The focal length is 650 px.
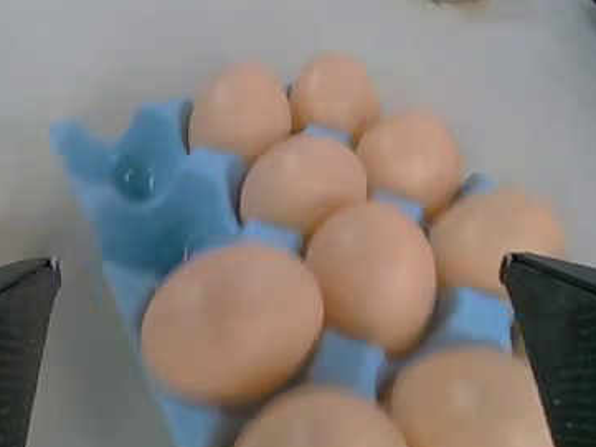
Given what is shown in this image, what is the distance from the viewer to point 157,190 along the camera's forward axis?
0.768 ft

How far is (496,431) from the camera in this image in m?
0.152

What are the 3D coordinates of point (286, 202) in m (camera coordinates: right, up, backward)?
(-0.004, 0.007, -0.207)

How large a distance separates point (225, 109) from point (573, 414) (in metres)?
0.180

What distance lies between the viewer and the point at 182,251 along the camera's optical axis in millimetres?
220

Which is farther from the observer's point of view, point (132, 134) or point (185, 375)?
point (132, 134)

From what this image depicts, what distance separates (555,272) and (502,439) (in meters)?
0.074

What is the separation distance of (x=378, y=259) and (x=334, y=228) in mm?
16

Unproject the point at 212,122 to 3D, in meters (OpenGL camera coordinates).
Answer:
(-0.032, 0.037, -0.239)

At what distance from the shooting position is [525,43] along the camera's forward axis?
430 millimetres

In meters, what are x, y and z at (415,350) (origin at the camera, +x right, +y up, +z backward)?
(0.034, -0.037, -0.191)

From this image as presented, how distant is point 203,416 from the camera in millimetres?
155

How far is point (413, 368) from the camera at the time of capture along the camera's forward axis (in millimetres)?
170

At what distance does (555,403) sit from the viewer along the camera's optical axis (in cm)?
9.0

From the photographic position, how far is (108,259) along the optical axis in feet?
0.665

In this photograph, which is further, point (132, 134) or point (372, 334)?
point (132, 134)

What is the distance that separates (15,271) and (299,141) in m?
0.135

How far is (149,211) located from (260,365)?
8.1 centimetres

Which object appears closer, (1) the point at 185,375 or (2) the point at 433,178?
(1) the point at 185,375

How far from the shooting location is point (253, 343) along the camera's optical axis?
0.159 m
